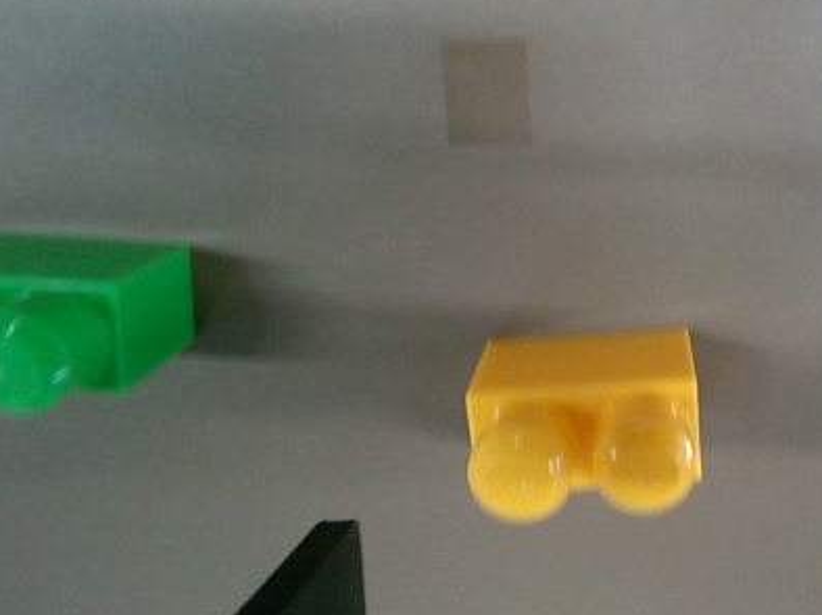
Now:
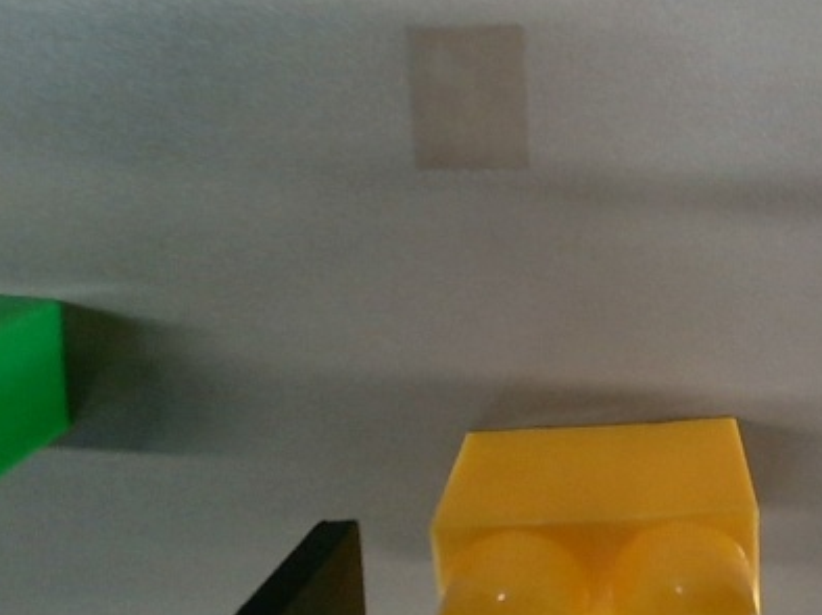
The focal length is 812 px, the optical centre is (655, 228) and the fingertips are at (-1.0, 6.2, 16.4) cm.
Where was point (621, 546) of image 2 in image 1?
[600, 411]
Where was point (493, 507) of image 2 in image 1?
[509, 384]
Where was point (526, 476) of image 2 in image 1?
[533, 365]
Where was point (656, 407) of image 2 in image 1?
[628, 318]
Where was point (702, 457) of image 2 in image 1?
[661, 352]
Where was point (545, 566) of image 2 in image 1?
[546, 424]
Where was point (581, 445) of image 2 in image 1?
[573, 346]
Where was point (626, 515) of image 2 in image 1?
[604, 389]
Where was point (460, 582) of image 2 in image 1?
[487, 431]
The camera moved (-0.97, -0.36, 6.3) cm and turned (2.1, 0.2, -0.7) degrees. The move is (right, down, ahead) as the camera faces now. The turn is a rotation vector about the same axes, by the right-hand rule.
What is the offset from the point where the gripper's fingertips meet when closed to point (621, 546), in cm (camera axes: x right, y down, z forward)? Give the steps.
Match in image 1: (600, 411)
Lens distortion: small
With the camera's turn undone = (600, 411) rotated by (-2.1, -0.2, 0.7) degrees = (594, 442)
Shift in y = 442 - 546 = -104 px
Pixels from centre = 442 - 228 = 214 px
Depth = (focal length * move down - pixels from centre * move ahead) / shift = (812 * (-0.36) - 214 * 6.3) / (-104) = (-292.32 - 1348.2) / (-104) = -1640.52 / (-104) = 15.8 cm
Right of the camera = (x - centre x) * depth / focal length = (621 - 655) * 15.8 / 812 = -0.7 cm
Down from the camera = (y - centre y) * depth / focal length = (546 - 228) * 15.8 / 812 = 6.2 cm
Offset = (right, down, depth) - fingertips = (-0.7, 6.2, 15.8) - (-1.0, 6.2, 16.4) = (0.3, 0.0, -0.6) cm
Between the fingers? yes
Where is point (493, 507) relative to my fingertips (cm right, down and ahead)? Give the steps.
Match in image 1: (509, 384)
Lens distortion: small
With the camera's turn undone = (509, 384) rotated by (-2.1, -0.2, 0.7) degrees = (503, 413)
Shift in y = 413 - 507 = -94 px
Pixels from centre = 413 - 228 = 185 px
Depth = (focal length * move down - pixels from centre * move ahead) / shift = (812 * (-0.36) - 185 * 6.3) / (-94) = (-292.32 - 1165.5) / (-94) = -1457.82 / (-94) = 15.5 cm
Right of the camera = (x - centre x) * depth / focal length = (493 - 655) * 15.5 / 812 = -3.1 cm
Down from the camera = (y - centre y) * depth / focal length = (507 - 228) * 15.5 / 812 = 5.3 cm
Offset = (right, down, depth) - fingertips = (-3.1, 5.3, 15.5) - (-1.0, 6.2, 16.4) = (-2.1, -0.9, -0.9) cm
Between the fingers? maybe
